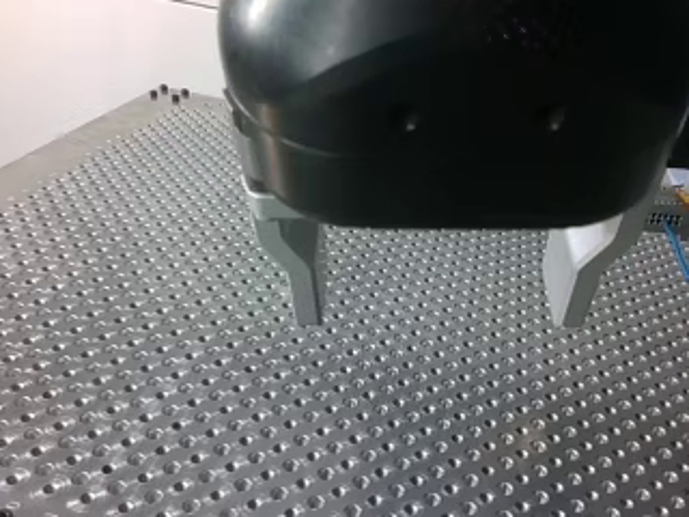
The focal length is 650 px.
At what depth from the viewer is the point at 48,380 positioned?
0.405 m

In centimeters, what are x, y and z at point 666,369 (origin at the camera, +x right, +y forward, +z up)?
(24.2, 47.6, -8.3)

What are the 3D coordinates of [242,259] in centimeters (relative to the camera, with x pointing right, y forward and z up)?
(-8.5, 55.2, -0.1)

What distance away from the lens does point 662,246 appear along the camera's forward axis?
660mm

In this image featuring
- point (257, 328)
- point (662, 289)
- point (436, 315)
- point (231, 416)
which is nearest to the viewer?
point (231, 416)

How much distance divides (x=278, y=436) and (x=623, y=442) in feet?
0.712

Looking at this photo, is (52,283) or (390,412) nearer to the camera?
(390,412)

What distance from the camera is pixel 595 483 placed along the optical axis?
371mm

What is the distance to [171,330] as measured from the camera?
459mm

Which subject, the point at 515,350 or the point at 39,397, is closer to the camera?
the point at 39,397

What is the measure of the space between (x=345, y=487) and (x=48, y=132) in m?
0.821

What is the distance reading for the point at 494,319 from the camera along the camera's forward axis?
0.513m

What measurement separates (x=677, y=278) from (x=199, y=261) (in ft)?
1.438

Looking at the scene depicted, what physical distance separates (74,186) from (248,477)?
1.276 ft

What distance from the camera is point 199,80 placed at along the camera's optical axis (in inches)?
36.75

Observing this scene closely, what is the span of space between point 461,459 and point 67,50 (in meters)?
0.814

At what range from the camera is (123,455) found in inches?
14.20

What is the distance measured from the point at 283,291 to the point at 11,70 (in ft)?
2.168

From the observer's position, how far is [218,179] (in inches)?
26.89

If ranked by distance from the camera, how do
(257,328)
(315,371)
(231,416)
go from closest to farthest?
(231,416) → (315,371) → (257,328)

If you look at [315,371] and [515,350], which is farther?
[515,350]

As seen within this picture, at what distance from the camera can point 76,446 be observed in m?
0.363

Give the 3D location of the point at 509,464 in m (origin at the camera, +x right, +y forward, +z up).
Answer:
(0.098, 0.382, -0.123)
